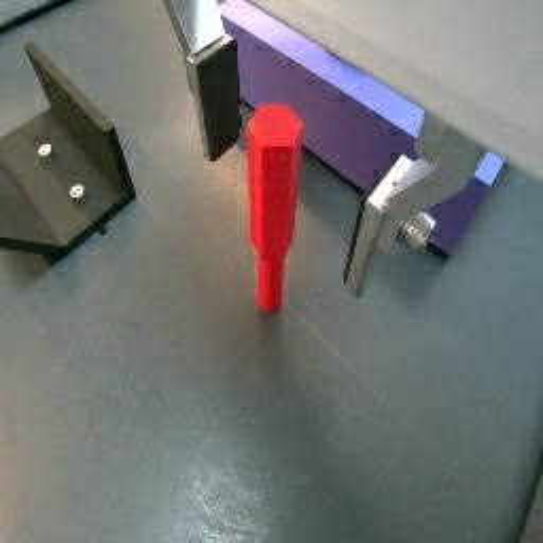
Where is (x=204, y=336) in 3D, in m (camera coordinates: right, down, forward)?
(-0.037, 0.030, 0.201)

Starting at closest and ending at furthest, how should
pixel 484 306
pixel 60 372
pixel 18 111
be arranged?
pixel 60 372
pixel 484 306
pixel 18 111

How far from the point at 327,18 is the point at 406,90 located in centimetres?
2.3

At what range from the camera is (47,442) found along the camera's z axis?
6.81 inches

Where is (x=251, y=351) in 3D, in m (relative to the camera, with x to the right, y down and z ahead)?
(-0.008, 0.036, 0.197)

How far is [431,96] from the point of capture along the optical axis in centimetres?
6.6

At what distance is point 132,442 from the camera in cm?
17.3

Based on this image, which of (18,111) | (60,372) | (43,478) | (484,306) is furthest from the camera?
(18,111)

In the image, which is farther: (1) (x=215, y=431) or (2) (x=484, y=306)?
(2) (x=484, y=306)

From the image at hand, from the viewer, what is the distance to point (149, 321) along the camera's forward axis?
0.672 ft

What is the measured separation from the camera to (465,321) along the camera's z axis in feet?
0.674

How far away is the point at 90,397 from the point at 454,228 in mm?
232

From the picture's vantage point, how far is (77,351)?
196 mm

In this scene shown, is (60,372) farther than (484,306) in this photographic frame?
No

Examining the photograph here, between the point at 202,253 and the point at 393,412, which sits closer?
the point at 393,412

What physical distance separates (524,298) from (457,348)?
0.060 meters

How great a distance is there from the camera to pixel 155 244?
0.757 feet

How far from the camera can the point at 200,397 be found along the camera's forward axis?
0.604ft

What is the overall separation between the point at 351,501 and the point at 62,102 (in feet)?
0.927

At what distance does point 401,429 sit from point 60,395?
0.189 metres

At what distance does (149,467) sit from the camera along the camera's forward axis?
168 millimetres

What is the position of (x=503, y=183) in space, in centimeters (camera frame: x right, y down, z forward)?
(18.9, -5.2, 25.9)

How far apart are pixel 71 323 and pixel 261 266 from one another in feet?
0.408
